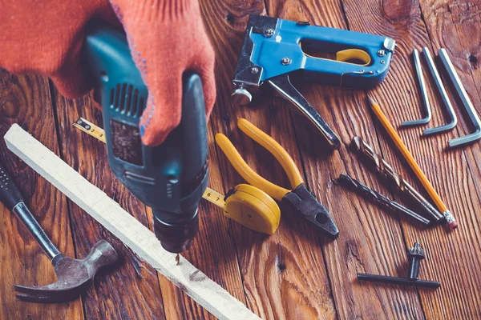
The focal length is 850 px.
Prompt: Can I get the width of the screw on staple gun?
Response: Roughly 0.139 metres.

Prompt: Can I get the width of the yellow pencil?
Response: Roughly 0.008 metres.

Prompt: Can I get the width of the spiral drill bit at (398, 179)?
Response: Roughly 0.010 metres.

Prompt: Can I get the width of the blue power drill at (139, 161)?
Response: Roughly 0.086 metres.

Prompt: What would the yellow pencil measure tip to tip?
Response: Roughly 0.171 metres.

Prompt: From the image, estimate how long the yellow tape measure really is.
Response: Roughly 0.232 metres.

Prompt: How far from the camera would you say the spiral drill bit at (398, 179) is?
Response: Roughly 0.904 metres.

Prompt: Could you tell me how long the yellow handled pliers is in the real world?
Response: Roughly 0.166 metres.

